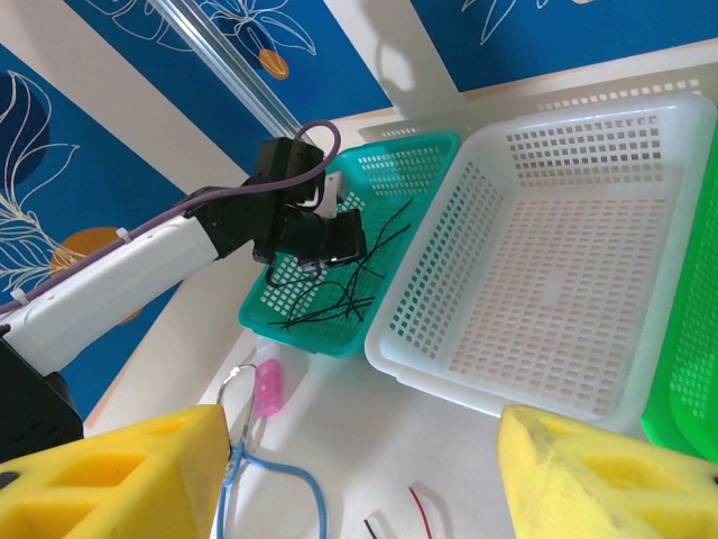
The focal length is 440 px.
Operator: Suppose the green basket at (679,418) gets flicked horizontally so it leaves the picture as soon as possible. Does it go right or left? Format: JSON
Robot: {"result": "right"}
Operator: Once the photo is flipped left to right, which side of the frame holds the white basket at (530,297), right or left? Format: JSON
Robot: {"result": "left"}
